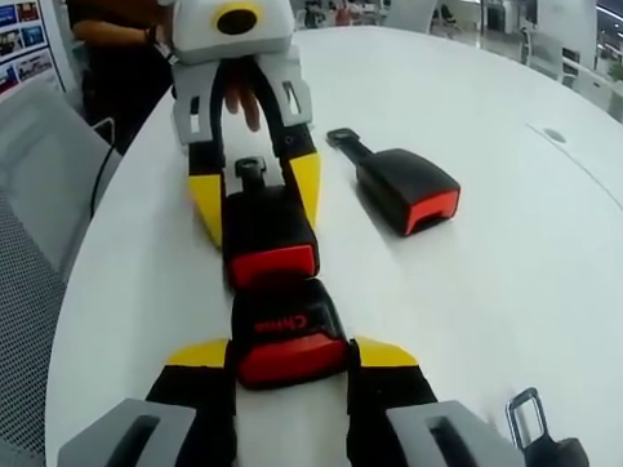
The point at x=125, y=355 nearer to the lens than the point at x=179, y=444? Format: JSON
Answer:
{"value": false}
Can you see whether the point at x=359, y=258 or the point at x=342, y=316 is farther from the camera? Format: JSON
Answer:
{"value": "point at x=359, y=258"}
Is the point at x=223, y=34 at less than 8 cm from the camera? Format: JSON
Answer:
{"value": false}
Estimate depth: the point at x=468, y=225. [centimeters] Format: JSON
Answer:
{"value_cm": 17.9}
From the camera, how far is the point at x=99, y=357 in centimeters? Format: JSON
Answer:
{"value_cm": 12.5}
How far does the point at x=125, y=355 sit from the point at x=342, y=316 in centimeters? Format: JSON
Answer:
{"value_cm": 13.4}
